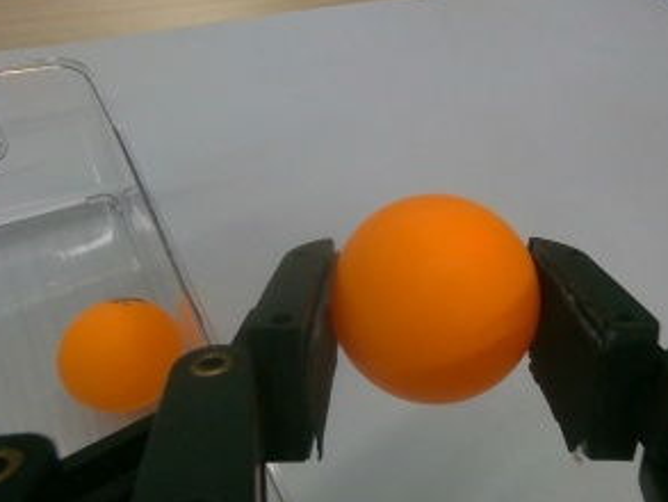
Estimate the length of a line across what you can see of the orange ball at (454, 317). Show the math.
True size ≈ 3.6 cm
Opposite edges: (361, 224), (508, 371)
Size in pixels = √((508 - 361)² + (371 - 224)²) = 208 px
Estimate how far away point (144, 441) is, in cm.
6.6
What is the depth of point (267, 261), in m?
0.242
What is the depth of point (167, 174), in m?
0.256
